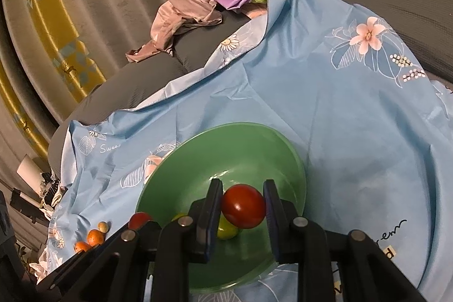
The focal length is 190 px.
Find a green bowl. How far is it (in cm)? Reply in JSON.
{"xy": [236, 153], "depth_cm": 26.7}
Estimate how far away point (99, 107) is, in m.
0.526
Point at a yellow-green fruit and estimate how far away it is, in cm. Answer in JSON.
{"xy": [227, 230], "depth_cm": 19.9}
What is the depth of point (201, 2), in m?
0.463
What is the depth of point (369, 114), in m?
0.274
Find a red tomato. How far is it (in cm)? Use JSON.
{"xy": [243, 205], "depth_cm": 10.5}
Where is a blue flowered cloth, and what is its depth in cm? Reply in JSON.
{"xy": [397, 157], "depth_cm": 20.1}
